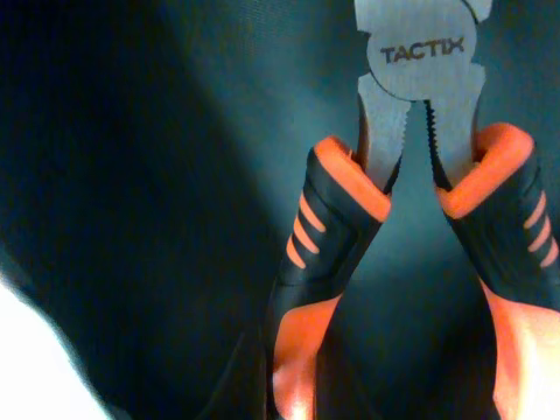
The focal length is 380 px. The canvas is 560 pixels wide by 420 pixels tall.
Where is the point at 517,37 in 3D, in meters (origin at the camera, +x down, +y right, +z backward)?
(-0.060, 0.083, -0.128)

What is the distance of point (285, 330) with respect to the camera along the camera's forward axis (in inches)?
3.11

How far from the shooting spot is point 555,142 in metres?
0.14

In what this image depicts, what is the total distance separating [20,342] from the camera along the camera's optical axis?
0.675ft

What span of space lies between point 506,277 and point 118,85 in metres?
0.15

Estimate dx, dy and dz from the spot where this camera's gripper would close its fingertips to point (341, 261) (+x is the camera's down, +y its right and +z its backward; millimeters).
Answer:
(-24, 10, 18)

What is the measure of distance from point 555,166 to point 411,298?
0.250ft

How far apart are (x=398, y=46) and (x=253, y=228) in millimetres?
105

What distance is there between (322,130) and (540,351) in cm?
9.9

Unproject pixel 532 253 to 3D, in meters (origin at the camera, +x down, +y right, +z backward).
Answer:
(0.008, 0.047, -0.069)

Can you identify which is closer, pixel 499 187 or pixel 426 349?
pixel 499 187

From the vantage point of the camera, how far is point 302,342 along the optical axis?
0.260ft

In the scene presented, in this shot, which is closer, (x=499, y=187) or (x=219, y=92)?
(x=499, y=187)

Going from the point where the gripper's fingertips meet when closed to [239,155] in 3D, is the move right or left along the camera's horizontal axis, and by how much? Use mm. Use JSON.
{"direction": "left", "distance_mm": 19}

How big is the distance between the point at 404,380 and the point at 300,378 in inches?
4.65

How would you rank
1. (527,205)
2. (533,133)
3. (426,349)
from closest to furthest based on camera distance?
(527,205), (533,133), (426,349)

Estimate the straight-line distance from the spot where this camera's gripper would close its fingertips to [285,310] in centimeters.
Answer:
2.1

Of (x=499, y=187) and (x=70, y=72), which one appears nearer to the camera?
(x=499, y=187)

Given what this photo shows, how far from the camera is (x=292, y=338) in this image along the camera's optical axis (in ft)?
0.26

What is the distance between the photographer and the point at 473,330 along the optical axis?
0.536 feet

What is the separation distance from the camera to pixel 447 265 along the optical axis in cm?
15.6

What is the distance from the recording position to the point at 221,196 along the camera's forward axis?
16.0cm

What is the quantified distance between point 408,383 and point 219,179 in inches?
5.05

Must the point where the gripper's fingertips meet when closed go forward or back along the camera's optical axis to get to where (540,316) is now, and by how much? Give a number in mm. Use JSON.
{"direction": "back", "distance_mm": 23}

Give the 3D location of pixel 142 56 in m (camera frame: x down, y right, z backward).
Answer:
(-0.059, -0.053, -0.147)

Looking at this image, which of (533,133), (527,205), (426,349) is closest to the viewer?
(527,205)

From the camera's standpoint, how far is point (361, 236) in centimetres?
7.5
